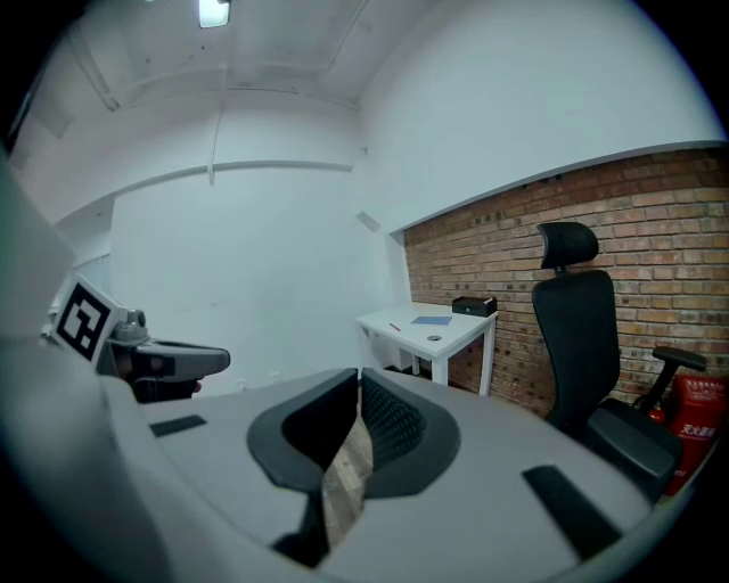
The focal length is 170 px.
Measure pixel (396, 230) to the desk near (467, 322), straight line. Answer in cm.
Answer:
Just about 95.5 centimeters.
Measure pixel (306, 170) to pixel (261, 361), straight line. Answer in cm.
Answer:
Just about 165.0 centimeters.
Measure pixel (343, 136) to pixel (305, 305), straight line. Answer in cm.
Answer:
Just about 169.7 centimeters.
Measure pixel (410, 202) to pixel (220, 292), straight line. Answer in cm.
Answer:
Just about 155.9 centimeters.
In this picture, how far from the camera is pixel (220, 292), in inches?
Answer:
41.0 inches from the camera.
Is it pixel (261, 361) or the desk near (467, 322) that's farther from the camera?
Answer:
That's pixel (261, 361).
